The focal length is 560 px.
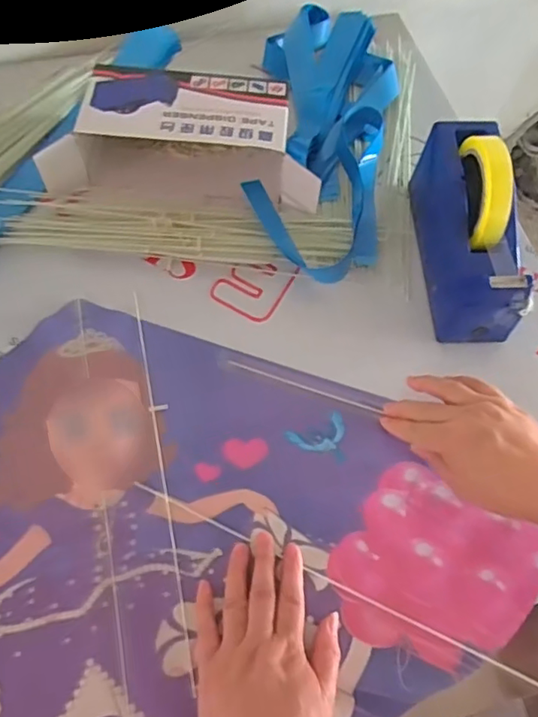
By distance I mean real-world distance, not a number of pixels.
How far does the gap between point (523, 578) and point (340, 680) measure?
17.1 centimetres

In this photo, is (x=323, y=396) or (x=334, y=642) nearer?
(x=334, y=642)

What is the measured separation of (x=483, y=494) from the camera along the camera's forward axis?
42.4cm

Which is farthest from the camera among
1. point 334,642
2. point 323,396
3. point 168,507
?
point 323,396

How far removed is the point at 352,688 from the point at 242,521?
0.487 ft

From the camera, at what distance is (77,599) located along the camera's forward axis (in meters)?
0.443

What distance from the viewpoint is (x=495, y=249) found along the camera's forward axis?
49.9cm

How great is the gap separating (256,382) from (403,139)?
0.364 m

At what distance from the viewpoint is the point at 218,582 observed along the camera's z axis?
0.452 metres

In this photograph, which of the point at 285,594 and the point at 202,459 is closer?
the point at 285,594

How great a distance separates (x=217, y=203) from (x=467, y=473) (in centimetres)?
37.6

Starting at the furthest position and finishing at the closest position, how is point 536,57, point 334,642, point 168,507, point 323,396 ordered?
point 536,57
point 323,396
point 168,507
point 334,642

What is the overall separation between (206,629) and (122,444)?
16.9cm

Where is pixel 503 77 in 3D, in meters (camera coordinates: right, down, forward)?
(0.405, -0.486, 0.975)

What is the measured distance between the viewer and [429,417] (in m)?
0.471

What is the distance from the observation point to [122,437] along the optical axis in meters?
0.502

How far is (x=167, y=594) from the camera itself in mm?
445

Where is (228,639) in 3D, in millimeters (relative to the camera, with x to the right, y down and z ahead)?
(-30, 208, 417)

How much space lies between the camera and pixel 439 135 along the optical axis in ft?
1.809

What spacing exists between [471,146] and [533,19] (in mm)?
578

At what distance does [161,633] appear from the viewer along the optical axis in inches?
17.07

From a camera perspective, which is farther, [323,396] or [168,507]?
[323,396]

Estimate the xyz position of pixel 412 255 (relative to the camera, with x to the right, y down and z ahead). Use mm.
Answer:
(153, -110, 599)
